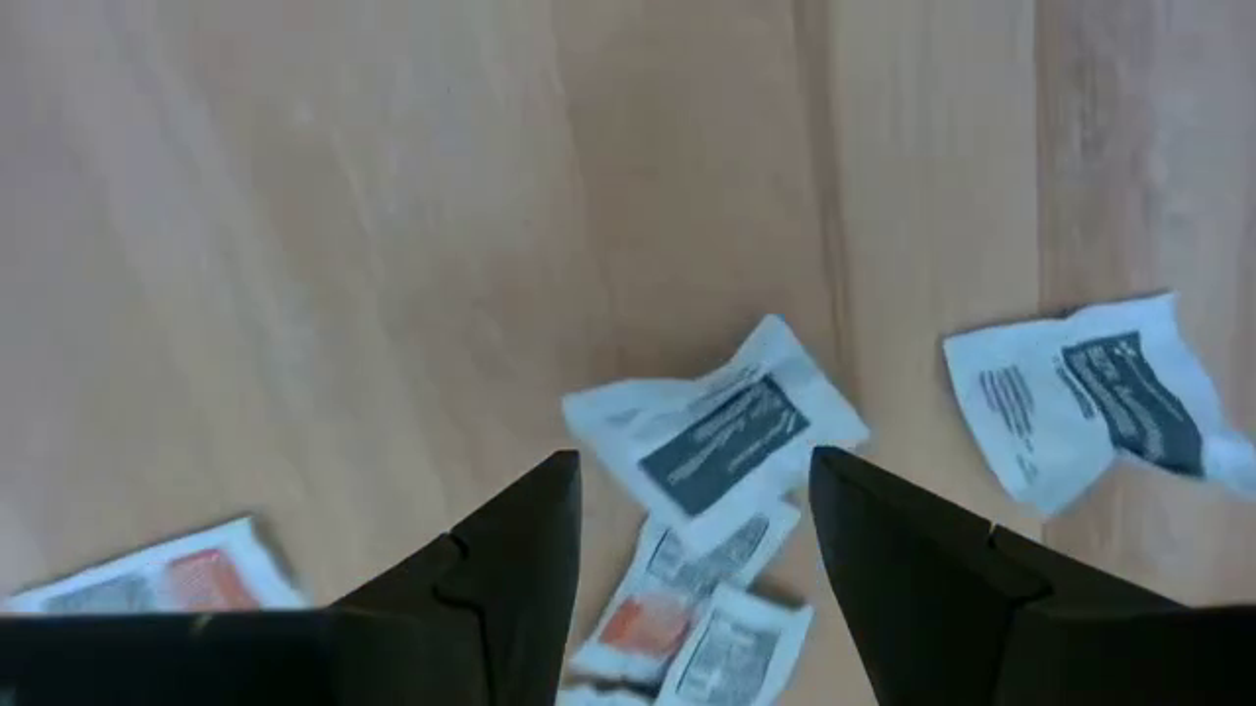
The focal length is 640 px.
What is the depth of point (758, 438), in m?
0.14
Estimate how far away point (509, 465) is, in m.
0.14
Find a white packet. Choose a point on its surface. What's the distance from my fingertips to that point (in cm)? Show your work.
Where the fingertips would meet: pixel (692, 470), depth ≈ 11.0 cm
White packet: pixel (1084, 389), depth ≈ 13.8 cm
Ahead = object depth − fingertip depth = 13.8 − 11.0 = 2.8 cm
Right of the fingertips ≈ 8.9 cm
Down from the fingertips ≈ -1.3 cm
Straight-line distance = √(ahead² + right² + down²) = √(2.8² + 8.9² + (-1.3)²) = 9.4 cm
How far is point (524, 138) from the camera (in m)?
0.12
